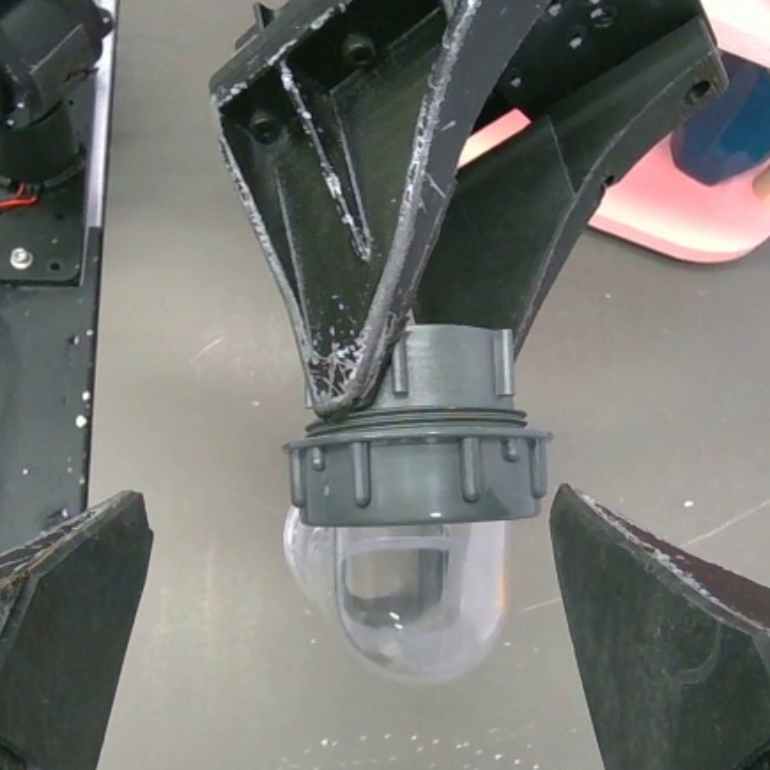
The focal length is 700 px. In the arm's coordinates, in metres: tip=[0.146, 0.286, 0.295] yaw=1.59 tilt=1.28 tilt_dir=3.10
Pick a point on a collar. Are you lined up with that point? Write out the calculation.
Collar: pixel (418, 475)
Going straight down, the gripper lands at: (347, 514)
Gap right in the image ≈ 0.013 m
Gap up in the image ≈ 0.007 m
Image right, in the arm's axes = (cos(yaw), sin(yaw)) = (cos(1.59), sin(1.59)) = (-0.019, 1.000)
Image up, in the arm's axes = (-sin(yaw), cos(yaw)) = (-1.000, -0.019)
Move = gap right × image right + gap up × image up = 0.013 × (-0.019, 1.000) + 0.007 × (-1.000, -0.019) = (-0.007, 0.013) m
Goal = tip + move = (0.146, 0.286) + (-0.007, 0.013) = (0.139, 0.299) m
Length of the move = √((-0.007)² + 0.013²) = 0.015 m
Lined up (within 0.02 m)? 0.015 < 0.02, so yes
